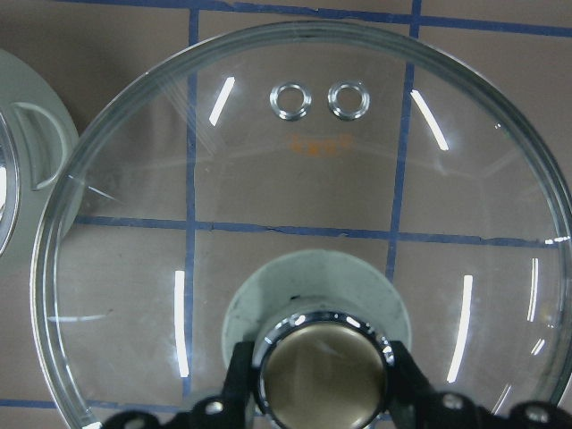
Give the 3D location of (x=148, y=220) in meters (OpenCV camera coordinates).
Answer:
(-0.157, 0.007, 0.469)

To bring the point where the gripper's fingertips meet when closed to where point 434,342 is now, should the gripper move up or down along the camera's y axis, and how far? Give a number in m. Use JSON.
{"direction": "down", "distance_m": 0.082}

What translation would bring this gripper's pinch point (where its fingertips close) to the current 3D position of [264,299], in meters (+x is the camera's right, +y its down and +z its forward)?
(-0.021, -0.024, 0.001)

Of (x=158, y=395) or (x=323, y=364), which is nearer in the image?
(x=323, y=364)

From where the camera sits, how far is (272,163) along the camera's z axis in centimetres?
46.7

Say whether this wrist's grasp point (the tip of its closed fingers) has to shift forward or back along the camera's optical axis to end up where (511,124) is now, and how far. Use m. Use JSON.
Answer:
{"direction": "forward", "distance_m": 0.035}

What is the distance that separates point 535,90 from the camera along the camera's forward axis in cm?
46.1

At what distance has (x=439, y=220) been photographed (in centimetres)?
48.2

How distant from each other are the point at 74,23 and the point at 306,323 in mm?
448

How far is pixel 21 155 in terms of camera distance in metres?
0.331

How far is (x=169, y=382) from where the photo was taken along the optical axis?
0.442 metres

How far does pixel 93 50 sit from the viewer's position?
1.452ft

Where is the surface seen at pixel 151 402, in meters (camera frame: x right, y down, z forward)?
(-0.144, 0.199, 0.439)

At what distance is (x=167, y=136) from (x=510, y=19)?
0.387 m

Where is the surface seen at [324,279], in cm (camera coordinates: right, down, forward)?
(1.4, 2.5, 16.0)

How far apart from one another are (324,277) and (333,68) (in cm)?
31.6

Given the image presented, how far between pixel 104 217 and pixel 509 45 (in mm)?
486

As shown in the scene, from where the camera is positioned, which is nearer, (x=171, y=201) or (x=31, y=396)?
(x=171, y=201)

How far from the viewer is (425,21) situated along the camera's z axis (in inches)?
17.56

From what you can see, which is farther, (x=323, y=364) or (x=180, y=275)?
(x=180, y=275)

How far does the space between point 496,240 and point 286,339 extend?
0.409 meters

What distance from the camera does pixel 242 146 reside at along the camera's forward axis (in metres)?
0.442

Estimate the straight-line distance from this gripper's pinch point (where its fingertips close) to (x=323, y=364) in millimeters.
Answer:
29

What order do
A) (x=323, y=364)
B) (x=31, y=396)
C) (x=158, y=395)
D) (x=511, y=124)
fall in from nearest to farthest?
(x=323, y=364)
(x=511, y=124)
(x=158, y=395)
(x=31, y=396)

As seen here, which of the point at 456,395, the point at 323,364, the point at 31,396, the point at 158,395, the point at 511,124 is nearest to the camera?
the point at 456,395

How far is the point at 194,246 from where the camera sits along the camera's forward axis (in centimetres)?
47.5

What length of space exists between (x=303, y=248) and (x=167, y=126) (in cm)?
20.1
